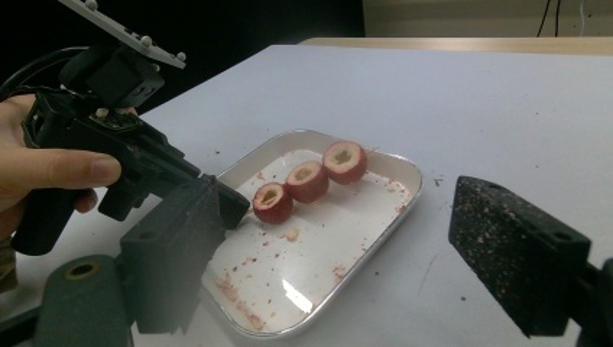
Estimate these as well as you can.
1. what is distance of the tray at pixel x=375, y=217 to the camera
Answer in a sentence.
The tray at pixel x=375, y=217 lies at roughly 204 mm from the camera.
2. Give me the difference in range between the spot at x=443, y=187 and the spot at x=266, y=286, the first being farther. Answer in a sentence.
The distance from the camera to the spot at x=443, y=187 exceeds that to the spot at x=266, y=286 by 29 mm.
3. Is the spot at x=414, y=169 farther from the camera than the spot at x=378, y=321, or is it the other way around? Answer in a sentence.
In this photo, of the spot at x=414, y=169 and the spot at x=378, y=321, the more distant one is the spot at x=414, y=169.
